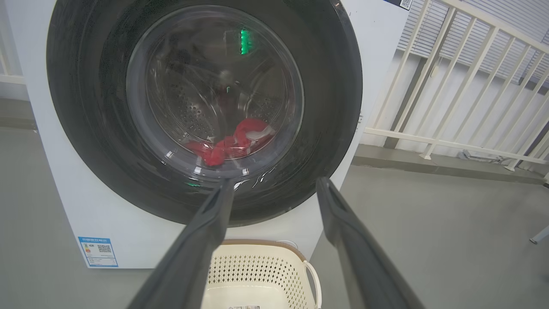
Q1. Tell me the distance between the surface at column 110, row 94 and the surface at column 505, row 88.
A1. 1971 mm

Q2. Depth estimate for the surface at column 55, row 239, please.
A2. 541 mm

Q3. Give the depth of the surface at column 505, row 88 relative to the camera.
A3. 1244 mm

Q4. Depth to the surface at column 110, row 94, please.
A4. 314 mm

